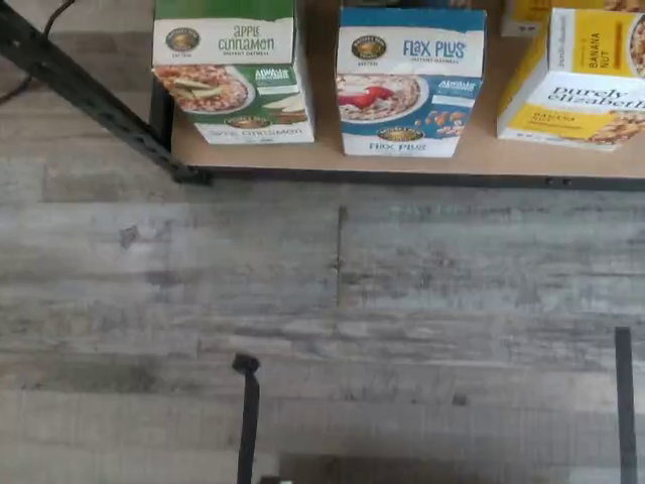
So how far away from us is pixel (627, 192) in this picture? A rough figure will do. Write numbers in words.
seventy-six centimetres

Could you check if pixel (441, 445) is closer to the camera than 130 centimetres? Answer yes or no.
yes

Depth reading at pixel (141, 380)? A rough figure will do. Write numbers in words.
seventy-nine centimetres

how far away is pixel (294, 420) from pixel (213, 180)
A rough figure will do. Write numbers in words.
thirty-three centimetres

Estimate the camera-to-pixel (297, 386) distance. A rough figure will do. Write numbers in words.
seventy-seven centimetres

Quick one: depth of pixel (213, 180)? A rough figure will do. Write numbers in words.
eighty centimetres

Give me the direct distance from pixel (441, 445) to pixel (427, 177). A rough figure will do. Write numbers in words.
thirty-three centimetres

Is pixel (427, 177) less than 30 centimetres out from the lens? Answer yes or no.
no

